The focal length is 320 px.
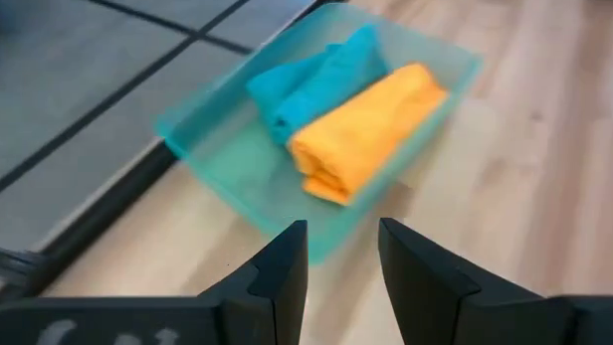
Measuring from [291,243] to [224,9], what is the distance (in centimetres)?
206.5

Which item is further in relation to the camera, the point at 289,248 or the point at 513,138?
the point at 513,138

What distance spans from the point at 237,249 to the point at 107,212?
0.120 metres

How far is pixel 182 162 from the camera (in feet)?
1.057

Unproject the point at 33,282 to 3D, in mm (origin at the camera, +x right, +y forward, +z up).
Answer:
(-208, 244, -84)

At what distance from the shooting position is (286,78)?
34.3 centimetres

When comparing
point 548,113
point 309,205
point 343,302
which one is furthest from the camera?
point 548,113

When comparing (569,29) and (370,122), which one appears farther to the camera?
(569,29)

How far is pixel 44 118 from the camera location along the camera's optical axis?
1380 millimetres

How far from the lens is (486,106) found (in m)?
0.342

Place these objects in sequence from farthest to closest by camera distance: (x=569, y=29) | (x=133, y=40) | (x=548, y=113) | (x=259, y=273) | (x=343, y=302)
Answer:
(x=133, y=40) → (x=569, y=29) → (x=548, y=113) → (x=343, y=302) → (x=259, y=273)

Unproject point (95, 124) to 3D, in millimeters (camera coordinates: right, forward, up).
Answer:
(-886, 1354, 200)

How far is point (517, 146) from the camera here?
30.8 cm

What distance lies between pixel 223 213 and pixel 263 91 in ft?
0.425

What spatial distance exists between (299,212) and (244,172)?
0.223 feet

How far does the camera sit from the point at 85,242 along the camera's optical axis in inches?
10.60

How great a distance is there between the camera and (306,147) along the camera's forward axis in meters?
0.264

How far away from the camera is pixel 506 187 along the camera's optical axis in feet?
0.928

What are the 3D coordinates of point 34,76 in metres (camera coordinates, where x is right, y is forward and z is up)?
(-1.316, 1.568, 0.466)

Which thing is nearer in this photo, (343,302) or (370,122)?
(343,302)

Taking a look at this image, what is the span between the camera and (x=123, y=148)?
4.153 feet

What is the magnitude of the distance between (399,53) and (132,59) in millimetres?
1628

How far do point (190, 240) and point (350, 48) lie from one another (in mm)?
246
